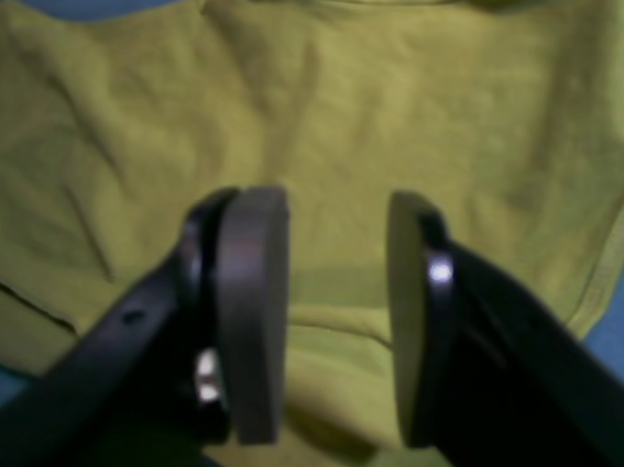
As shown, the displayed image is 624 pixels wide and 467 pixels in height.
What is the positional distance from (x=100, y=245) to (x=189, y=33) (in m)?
0.138

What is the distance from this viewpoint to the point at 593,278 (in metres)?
0.203

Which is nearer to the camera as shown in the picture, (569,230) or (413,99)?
(569,230)

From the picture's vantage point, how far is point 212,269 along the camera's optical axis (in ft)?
0.295

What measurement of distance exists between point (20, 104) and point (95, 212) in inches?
5.86

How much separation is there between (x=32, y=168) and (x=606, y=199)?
0.361m

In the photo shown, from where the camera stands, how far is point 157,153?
1.146 feet

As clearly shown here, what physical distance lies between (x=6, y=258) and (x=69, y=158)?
0.078 m

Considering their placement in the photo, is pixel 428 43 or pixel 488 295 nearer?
pixel 488 295

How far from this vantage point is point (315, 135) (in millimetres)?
289

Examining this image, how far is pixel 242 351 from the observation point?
8.9 cm

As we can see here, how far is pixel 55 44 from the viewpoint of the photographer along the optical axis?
1.437ft

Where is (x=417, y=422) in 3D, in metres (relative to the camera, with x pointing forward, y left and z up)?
(0.092, -0.016, -0.029)

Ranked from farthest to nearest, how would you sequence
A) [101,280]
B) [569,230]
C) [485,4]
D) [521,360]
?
[101,280] > [485,4] > [569,230] > [521,360]

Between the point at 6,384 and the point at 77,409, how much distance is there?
0.348 metres

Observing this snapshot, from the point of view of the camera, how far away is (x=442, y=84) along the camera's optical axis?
262mm

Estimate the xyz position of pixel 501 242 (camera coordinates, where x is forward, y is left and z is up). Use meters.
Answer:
(0.224, -0.071, -0.003)

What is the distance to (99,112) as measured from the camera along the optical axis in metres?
0.391

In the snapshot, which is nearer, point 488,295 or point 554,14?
point 488,295

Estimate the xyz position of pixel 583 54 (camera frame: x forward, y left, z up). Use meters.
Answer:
(0.228, -0.104, 0.068)

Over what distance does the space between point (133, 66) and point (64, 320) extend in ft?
0.539

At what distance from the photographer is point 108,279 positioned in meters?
0.341

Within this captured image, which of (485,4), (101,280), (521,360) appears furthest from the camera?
(101,280)
